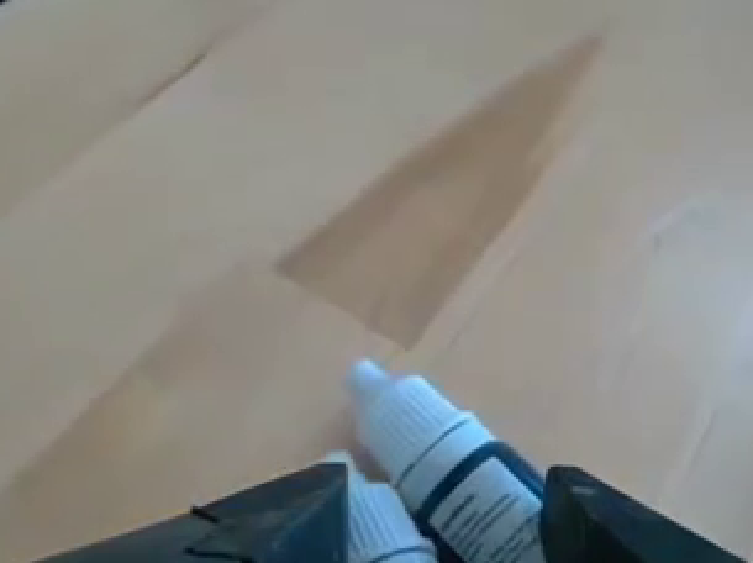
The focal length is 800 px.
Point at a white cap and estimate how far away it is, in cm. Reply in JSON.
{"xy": [406, 413], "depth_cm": 10.4}
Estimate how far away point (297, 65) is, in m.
0.138
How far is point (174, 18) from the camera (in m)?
0.141
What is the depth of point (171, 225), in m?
0.120
